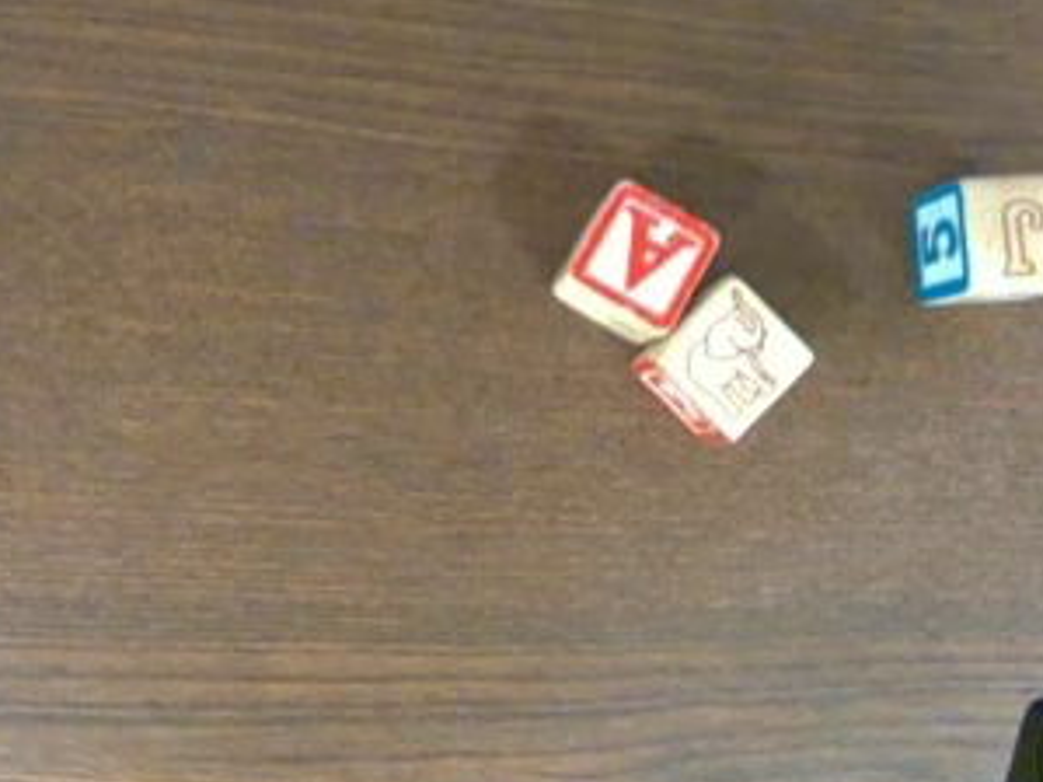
What distance separates the red-edged block at (633, 277) from the camera?
=> 28.6 cm
Would you say the red-edged block at (633, 277) is wider than 2 cm?
=> yes
